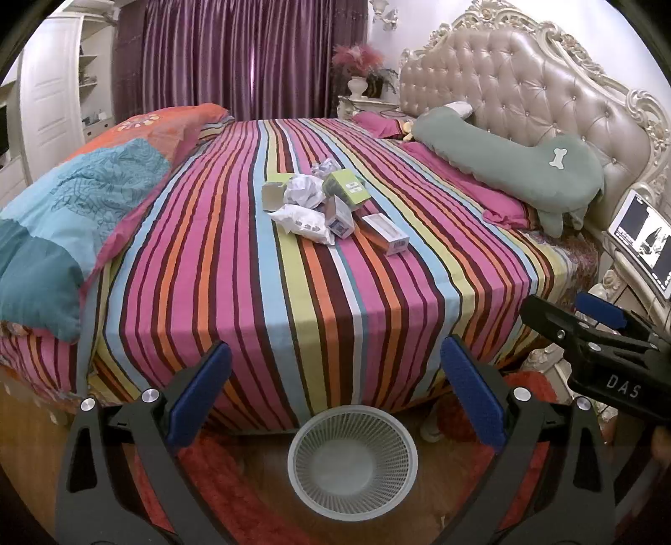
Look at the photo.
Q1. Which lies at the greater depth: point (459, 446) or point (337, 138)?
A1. point (337, 138)

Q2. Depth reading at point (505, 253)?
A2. 48.3 centimeters

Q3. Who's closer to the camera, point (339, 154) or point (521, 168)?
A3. point (521, 168)

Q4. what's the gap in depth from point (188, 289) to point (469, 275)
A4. 8.1 centimeters

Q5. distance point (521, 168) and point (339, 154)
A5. 62.0 centimeters

